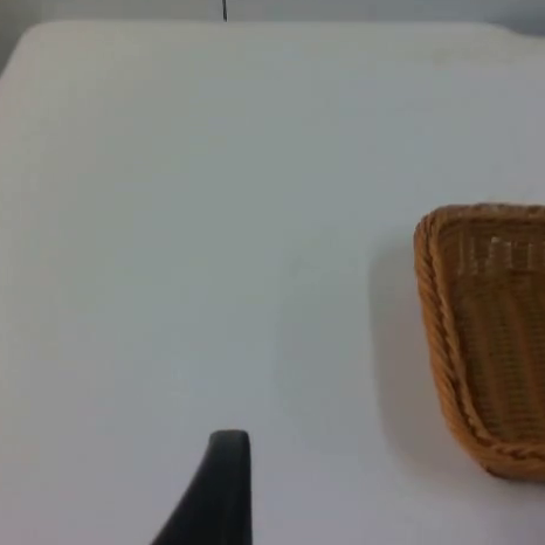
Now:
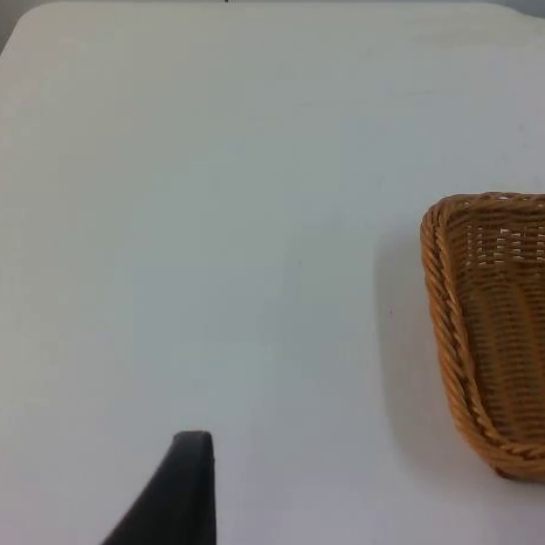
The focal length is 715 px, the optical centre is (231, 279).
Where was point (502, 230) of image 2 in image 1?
[493, 240]
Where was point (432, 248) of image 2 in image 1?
[424, 256]
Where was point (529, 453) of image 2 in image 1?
[519, 452]
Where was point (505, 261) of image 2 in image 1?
[497, 269]
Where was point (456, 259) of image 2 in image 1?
[448, 267]
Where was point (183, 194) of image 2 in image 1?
[183, 202]
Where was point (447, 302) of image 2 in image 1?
[439, 308]
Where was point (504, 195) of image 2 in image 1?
[496, 206]
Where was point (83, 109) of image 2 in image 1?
[86, 119]
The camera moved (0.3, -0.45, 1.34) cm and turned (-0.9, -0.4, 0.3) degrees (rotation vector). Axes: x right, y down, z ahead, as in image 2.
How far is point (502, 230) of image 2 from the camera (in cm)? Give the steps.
Same point in image 1: (493, 240)
Lens distortion: small
Corrected for the turn = (493, 240) rotated by (0.9, 0.4, -0.3) degrees = (499, 227)
Parallax in x = 499 - 502 = -3 px, too small to triangulate
Depth by eye ≈ 49.2 cm
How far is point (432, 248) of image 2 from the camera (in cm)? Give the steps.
Same point in image 1: (424, 256)
Lens distortion: small
Corrected for the turn = (424, 256) rotated by (0.9, 0.4, -0.3) degrees = (429, 244)
Parallax in y = 244 - 248 = -4 px, too small to triangulate
Depth by eye ≈ 45.4 cm
